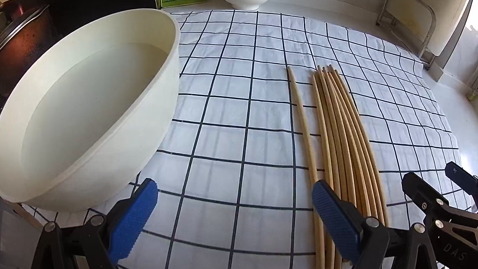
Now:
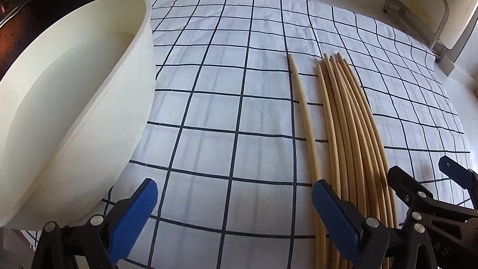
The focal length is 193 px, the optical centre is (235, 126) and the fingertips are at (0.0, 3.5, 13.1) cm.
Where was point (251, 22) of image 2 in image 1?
[255, 38]
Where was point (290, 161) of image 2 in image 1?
[290, 150]
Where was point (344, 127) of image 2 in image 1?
[334, 124]
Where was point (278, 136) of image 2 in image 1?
[280, 130]
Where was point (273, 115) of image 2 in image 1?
[276, 115]
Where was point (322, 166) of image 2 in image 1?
[316, 154]
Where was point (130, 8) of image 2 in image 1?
[153, 22]
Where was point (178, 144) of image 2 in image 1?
[199, 137]
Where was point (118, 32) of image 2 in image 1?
[139, 43]
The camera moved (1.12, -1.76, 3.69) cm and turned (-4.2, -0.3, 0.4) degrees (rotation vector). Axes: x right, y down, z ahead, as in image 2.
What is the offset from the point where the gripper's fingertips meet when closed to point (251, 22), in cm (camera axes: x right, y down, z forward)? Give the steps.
Match in image 1: (255, 38)
Lens distortion: too large to triangulate
Estimated depth ≈ 24.9 cm
Right of the camera ≈ 2.3 cm
Down from the camera ≈ -14.9 cm
From the fingertips = (right, down, depth) - fingertips = (2.3, -14.9, 24.9) - (0.0, 3.5, 13.1) = (2.3, -18.4, 11.8) cm
Would the fingertips close on that exact spot? no
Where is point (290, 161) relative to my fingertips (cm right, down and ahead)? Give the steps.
Match in image 1: (290, 150)
Lens distortion: small
Corrected for the turn = (290, 150) rotated by (4.2, 0.3, -0.4) degrees = (291, 135)
Shift in y = 135 - 161 = -26 px
Pixels from centre = 135 - 126 = 9 px
Depth = (focal length · move down - pixels from centre · move ahead) / shift = (193 · (-1.76) - 9 · 3.69) / (-26) = (-339.68 - 33.21) / (-26) = -372.89 / (-26) = 14.3 cm
Right of the camera ≈ 4.2 cm
Down from the camera ≈ 2.7 cm
From the fingertips = (right, down, depth) - fingertips = (4.2, 2.7, 14.3) - (0.0, 3.5, 13.1) = (4.2, -0.8, 1.2) cm
Would the fingertips close on that exact spot? maybe
